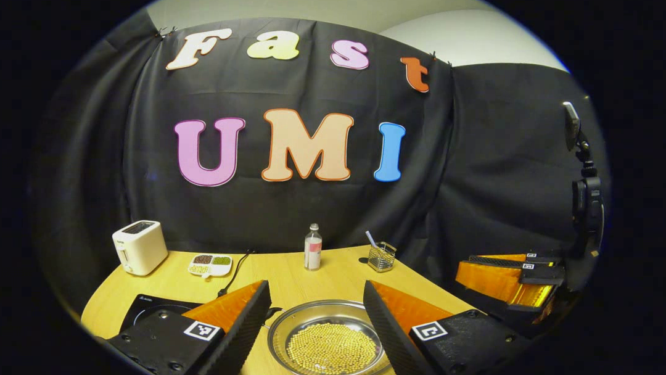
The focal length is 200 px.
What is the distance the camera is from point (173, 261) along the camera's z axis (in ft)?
1.663

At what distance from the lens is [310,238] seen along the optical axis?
63.4 centimetres

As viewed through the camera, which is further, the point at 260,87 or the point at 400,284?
the point at 260,87

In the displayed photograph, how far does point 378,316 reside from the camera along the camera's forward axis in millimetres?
101

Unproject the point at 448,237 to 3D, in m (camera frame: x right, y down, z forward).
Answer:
(0.594, 0.277, 0.859)

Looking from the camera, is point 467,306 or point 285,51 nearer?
point 467,306

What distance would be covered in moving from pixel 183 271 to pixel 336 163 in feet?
2.386

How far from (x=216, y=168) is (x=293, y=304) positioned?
59.8cm

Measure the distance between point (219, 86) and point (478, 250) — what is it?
1392mm

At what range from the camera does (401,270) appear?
25.64 inches

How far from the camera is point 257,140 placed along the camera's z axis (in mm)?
674

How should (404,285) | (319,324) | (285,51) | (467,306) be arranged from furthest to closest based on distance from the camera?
(285,51), (404,285), (467,306), (319,324)

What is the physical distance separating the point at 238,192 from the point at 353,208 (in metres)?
0.471

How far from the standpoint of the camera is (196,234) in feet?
2.169

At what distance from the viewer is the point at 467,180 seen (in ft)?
2.487

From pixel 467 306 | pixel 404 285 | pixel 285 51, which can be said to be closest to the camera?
pixel 467 306

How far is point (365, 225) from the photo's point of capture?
2.850 feet

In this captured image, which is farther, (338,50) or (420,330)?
(338,50)

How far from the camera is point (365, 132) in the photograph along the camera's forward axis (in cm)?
77.8

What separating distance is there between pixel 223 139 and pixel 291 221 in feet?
1.496

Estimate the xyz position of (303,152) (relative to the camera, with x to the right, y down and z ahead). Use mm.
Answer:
(-107, -150, 715)

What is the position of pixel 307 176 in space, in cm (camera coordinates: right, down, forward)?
(-9.6, -4.9, 73.4)

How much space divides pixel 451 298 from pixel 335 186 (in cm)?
63.9
